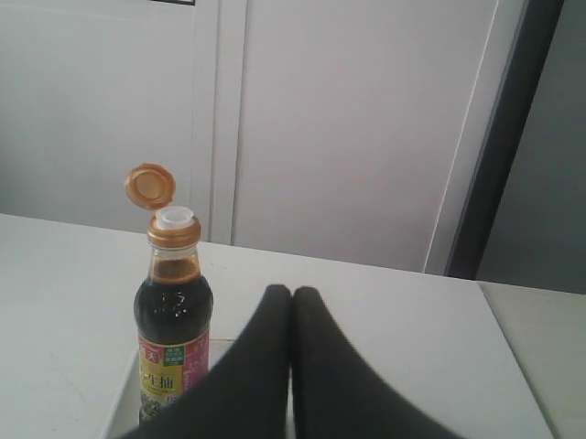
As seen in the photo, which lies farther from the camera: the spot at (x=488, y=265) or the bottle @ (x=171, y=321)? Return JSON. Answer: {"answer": "spot at (x=488, y=265)"}
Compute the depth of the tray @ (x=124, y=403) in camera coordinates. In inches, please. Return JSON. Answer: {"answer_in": 18.5}
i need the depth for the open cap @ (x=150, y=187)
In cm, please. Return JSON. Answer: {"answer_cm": 37.1}
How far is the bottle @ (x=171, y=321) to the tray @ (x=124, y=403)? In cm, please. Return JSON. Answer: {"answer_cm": 17.2}
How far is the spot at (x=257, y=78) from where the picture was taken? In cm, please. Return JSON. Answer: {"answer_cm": 108.6}
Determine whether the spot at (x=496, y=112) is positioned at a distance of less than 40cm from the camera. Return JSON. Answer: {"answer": false}
